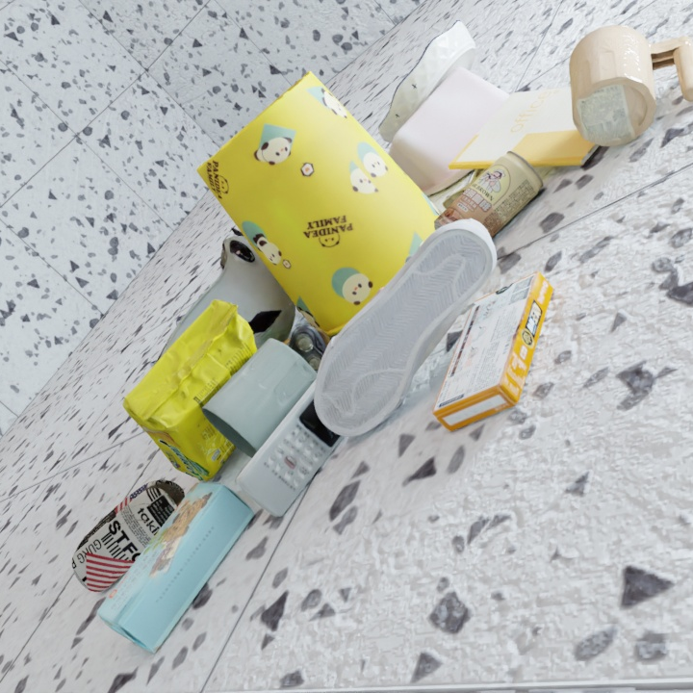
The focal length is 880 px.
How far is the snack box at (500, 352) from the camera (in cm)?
75.7
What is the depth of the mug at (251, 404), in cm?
91.3
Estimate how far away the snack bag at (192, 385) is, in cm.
100.8
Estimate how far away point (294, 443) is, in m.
0.861
